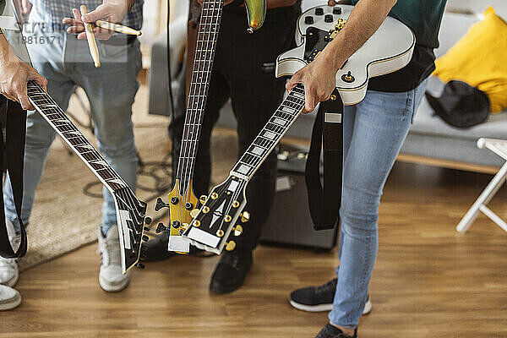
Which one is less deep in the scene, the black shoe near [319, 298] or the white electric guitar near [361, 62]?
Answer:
The white electric guitar
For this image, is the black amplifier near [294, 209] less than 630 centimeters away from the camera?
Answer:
Yes
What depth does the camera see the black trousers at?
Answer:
305 centimeters
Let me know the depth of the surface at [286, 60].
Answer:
254 centimeters
